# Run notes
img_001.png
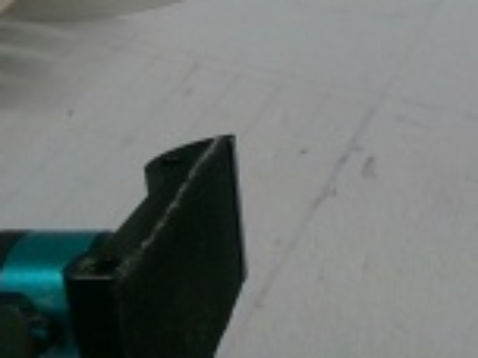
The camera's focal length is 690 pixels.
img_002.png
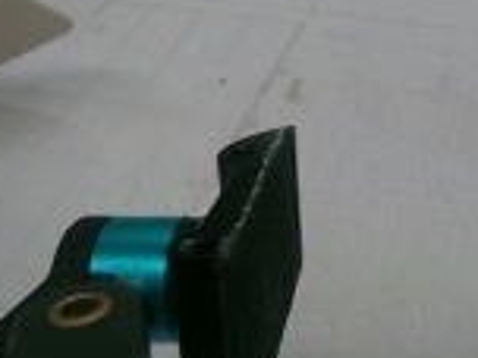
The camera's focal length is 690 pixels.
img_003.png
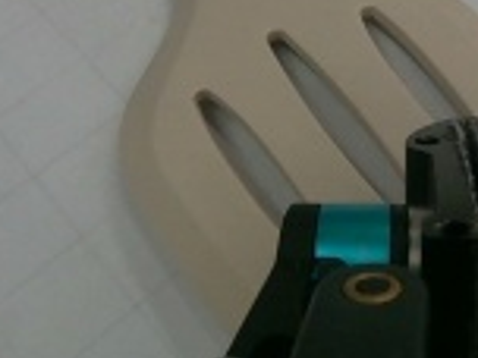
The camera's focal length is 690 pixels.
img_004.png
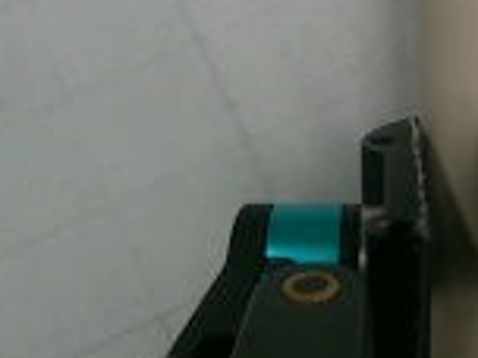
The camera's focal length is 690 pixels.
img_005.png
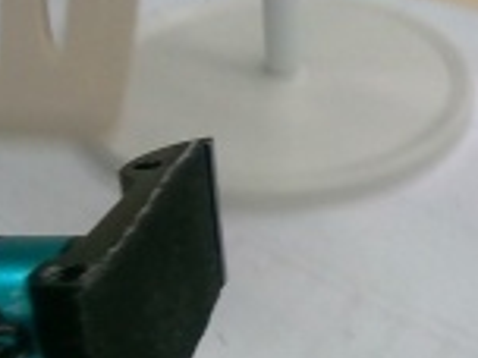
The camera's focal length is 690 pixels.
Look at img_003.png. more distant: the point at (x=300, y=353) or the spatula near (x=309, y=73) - the spatula near (x=309, y=73)
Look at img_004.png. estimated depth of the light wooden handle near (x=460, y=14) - 93 mm
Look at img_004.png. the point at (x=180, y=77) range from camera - 119 mm
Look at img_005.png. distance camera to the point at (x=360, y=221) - 291 mm
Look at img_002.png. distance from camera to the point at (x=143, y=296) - 75 mm
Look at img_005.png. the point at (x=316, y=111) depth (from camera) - 342 mm
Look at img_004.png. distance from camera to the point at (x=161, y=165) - 117 mm
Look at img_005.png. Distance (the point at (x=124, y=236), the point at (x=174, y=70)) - 315 mm
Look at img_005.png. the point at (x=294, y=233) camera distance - 290 mm
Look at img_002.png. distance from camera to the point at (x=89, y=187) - 206 mm
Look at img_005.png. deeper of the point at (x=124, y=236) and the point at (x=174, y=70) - the point at (x=174, y=70)
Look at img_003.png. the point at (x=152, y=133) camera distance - 151 mm
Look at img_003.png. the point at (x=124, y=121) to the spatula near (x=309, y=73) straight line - 41 mm
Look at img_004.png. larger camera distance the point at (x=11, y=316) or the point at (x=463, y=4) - the point at (x=11, y=316)
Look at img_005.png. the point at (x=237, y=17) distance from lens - 434 mm
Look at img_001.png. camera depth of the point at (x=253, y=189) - 237 mm
